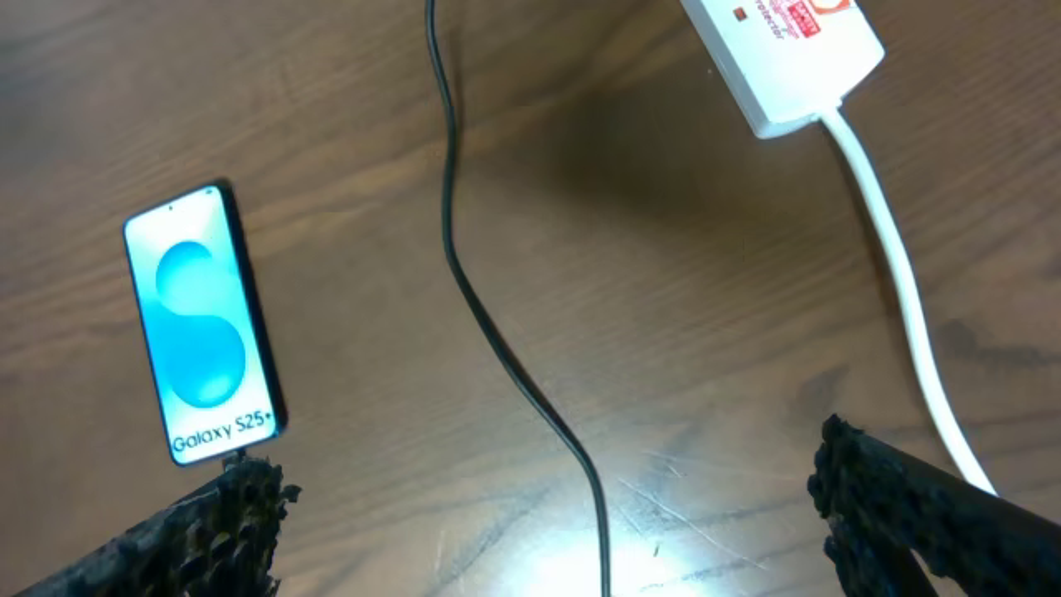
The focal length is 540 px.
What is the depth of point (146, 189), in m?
0.340
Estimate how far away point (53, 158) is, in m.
0.354
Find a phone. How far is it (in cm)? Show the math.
Position in the image: (186, 247)
Endpoints: (174, 199), (231, 450)
Apparent size = √((231 - 174)² + (450 - 199)²) = 257 px
Physical size ≈ 15.5 cm
Distance = focal length × physical size / apparent size = 540 × 15.5 / 257 = 32.6 cm
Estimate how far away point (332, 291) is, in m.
0.313
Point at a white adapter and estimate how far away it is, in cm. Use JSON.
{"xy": [793, 48], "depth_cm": 25.6}
